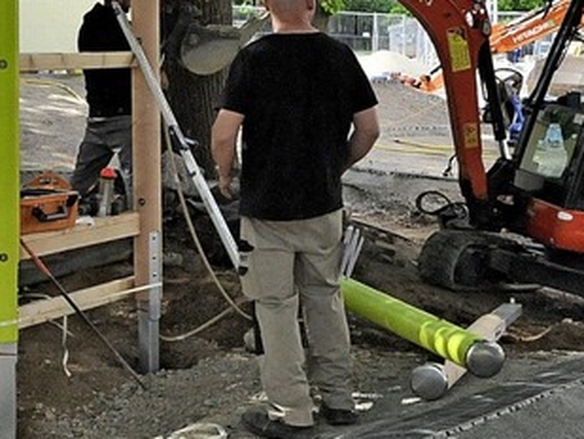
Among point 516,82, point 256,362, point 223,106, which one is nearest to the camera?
point 223,106

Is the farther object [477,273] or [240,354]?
[477,273]

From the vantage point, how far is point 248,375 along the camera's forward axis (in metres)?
7.14

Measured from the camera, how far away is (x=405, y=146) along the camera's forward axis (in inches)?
872

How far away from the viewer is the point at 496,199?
10539 millimetres

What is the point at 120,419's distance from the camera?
6927 mm

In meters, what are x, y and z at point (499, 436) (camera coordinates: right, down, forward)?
(0.83, 0.86, 5.80)

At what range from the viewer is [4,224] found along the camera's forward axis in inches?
243

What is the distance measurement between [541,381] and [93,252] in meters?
3.06

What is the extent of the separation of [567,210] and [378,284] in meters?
1.37

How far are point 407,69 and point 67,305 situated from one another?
91.1ft

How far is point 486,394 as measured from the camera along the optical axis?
6.58m

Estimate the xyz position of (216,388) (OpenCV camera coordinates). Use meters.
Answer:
(-0.37, 0.82, 7.02)

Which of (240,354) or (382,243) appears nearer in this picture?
(240,354)

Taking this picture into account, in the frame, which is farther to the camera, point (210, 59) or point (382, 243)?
point (382, 243)

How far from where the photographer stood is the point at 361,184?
16871 millimetres

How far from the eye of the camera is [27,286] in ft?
27.2

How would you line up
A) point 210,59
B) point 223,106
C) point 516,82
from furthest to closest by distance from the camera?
point 516,82
point 210,59
point 223,106

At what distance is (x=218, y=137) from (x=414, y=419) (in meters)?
1.46

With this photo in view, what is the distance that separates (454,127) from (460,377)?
381 centimetres

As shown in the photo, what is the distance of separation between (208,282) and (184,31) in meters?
1.68

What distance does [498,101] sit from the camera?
1046 cm

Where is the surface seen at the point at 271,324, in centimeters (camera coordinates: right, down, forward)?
(-9, 45, 619)
